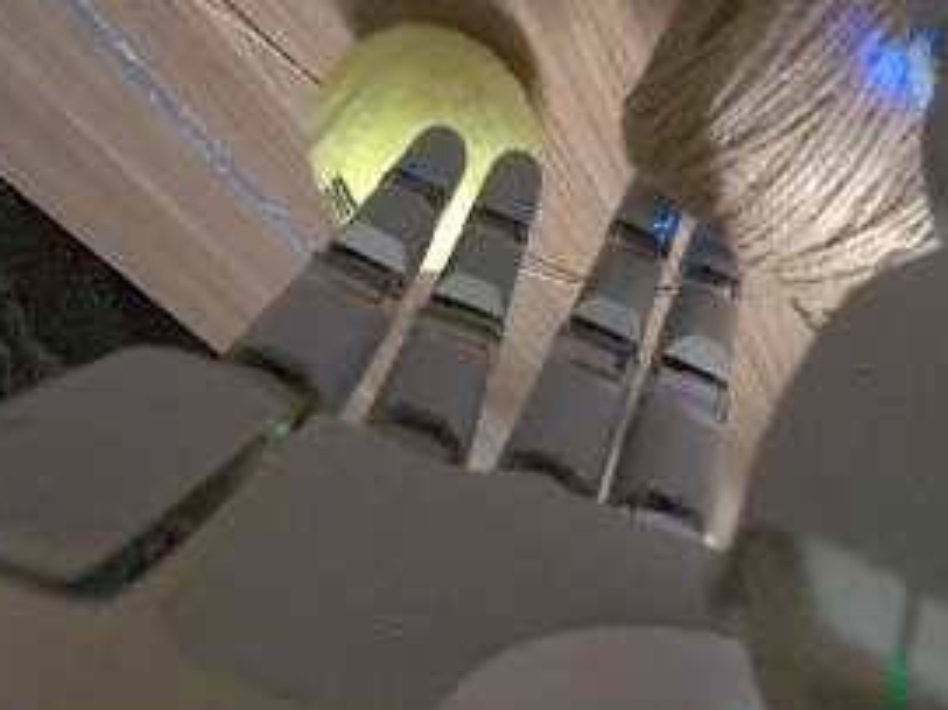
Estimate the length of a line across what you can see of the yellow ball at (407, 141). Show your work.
True size ≈ 6.0 cm
Edge pixels: (340, 221), (485, 50)
Size in pixels = √((485 - 340)² + (221 - 50)²) = 224 px
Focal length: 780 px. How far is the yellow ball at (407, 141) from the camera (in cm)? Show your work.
Depth = focal length × true size / size in pixels = 780 × 6.0 / 224 = 20.9 cm
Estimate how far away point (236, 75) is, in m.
0.310
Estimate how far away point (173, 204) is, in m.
0.444
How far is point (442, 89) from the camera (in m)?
0.210
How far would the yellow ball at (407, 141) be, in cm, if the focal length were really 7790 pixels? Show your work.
Depth = focal length × true size / size in pixels = 7790 × 6.0 / 224 = 208.7 cm
